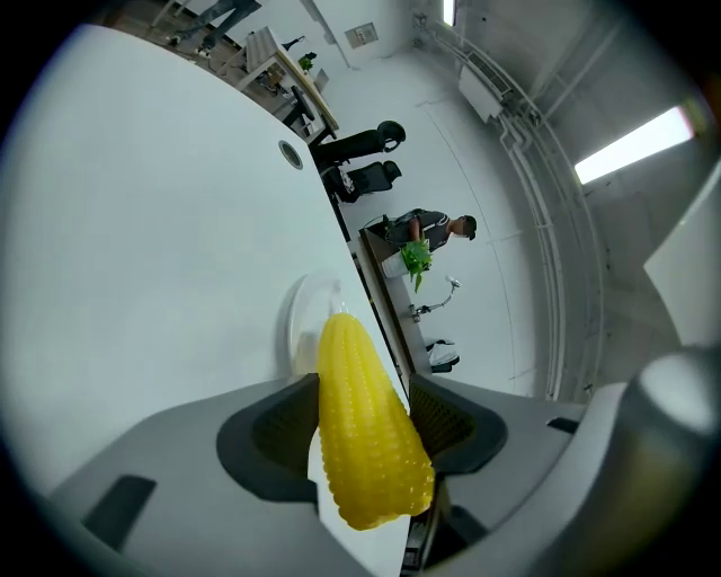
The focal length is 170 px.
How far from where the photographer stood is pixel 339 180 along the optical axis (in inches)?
75.04

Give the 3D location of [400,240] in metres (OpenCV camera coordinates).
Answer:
(0.396, -0.514, 1.713)

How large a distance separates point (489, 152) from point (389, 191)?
5.934 feet

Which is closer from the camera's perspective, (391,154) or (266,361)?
(266,361)

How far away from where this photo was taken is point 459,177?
2.133m

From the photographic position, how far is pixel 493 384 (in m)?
2.401

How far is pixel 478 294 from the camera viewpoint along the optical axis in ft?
7.620

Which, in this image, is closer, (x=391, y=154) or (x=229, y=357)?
(x=229, y=357)

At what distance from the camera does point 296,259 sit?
0.205m

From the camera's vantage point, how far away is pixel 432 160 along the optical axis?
7.191ft

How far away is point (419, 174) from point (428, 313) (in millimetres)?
2205

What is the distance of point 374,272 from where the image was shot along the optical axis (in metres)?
0.706

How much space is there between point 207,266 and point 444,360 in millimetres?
2893

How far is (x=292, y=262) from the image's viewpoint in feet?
0.643

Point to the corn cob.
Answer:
[365, 429]

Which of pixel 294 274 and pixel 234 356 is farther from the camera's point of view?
pixel 294 274

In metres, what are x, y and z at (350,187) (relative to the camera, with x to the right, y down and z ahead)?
(-0.153, -1.370, 2.077)

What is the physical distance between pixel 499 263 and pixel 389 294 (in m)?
2.489
